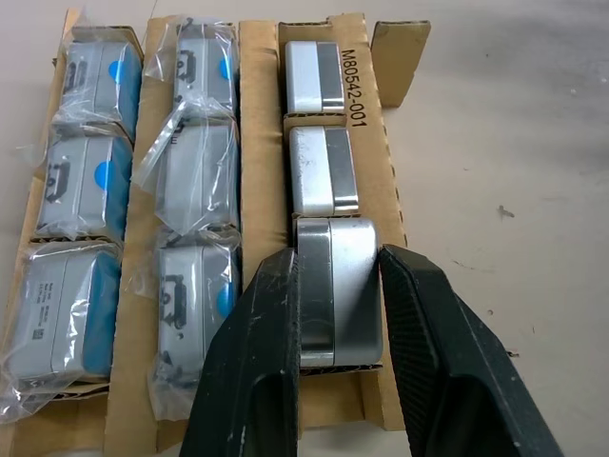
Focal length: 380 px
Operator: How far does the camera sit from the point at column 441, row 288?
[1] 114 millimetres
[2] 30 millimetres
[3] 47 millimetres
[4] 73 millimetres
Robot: 4
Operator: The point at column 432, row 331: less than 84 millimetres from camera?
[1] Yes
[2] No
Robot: 1
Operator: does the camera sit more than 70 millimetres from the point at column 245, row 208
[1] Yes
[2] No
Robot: 1
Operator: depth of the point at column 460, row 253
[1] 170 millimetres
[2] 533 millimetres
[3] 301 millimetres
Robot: 1
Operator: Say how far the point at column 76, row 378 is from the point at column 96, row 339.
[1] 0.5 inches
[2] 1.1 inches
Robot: 1
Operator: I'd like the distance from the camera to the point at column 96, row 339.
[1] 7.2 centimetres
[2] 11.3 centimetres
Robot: 2
